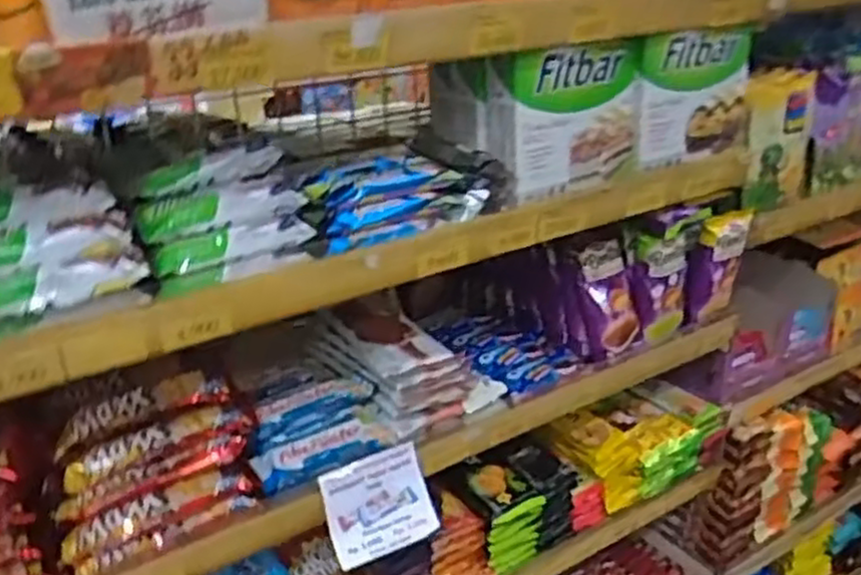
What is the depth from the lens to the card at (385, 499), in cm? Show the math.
Edges: (326, 527), (428, 488)
Real size parallel to the image plane ≈ 9.6 cm
Size in the image = √((428 - 326)² + (527 - 488)²) = 109 px
Focal length ≈ 760 px
Depth = focal length · real size / size in the image = 760 · 9.6 / 109 = 66.9 cm
